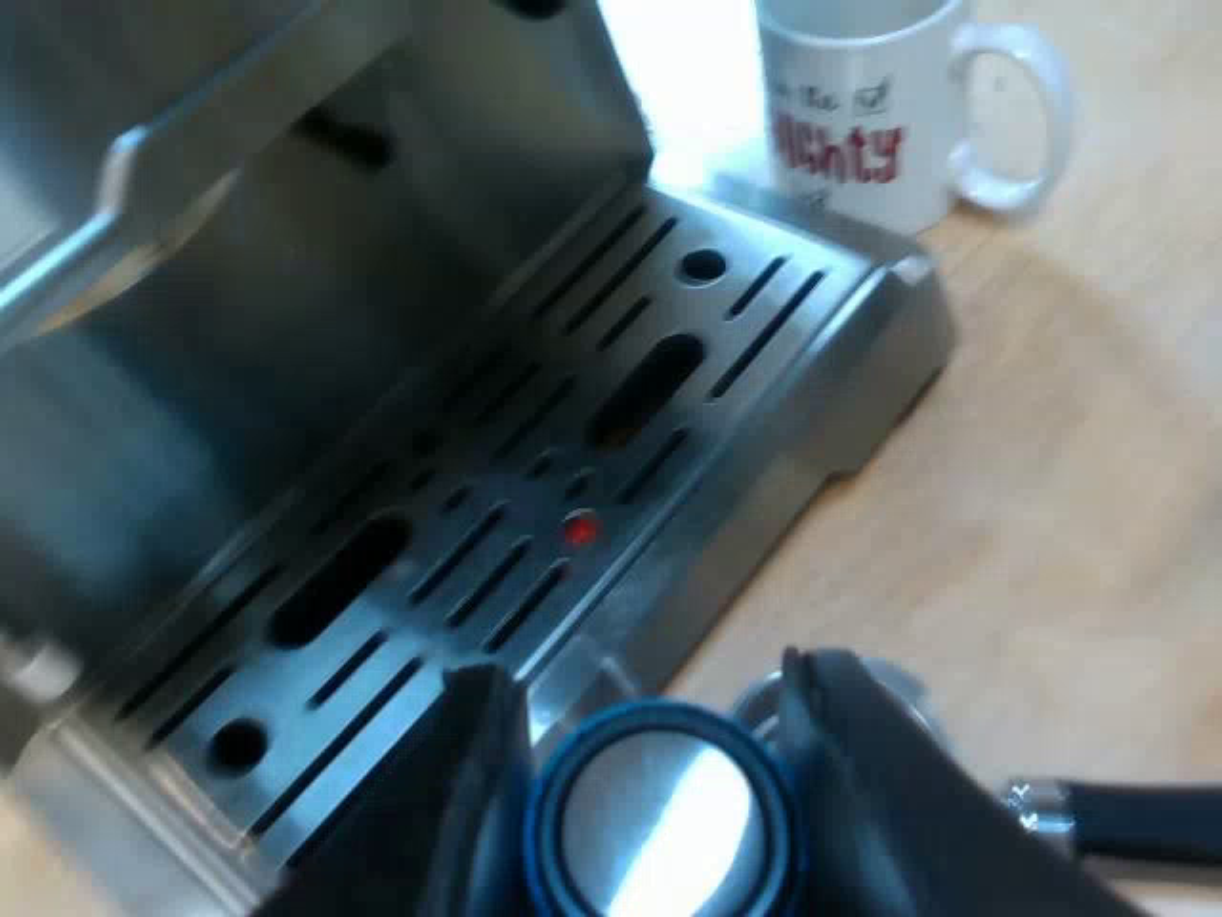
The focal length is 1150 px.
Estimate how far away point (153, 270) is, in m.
0.319
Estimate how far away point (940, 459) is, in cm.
40.7
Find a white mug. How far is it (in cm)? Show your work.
Location: (867, 75)
Opposite edges: (770, 116), (1074, 116)
Size in pixels = 1074 - 770 = 304 px
Real size ≈ 11.0 cm
Depth = focal length · real size / size in pixels = 1150 · 11.0 / 304 = 41.6 cm
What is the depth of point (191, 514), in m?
0.356
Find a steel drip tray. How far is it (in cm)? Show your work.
Location: (558, 501)
Opposite edges: (200, 849), (838, 245)
Size in pixels = √((838 - 200)² + (849 - 245)²) = 879 px
Real size ≈ 27.4 cm
Depth = focal length · real size / size in pixels = 1150 · 27.4 / 879 = 35.8 cm
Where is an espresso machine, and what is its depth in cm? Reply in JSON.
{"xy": [401, 396], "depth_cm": 39.8}
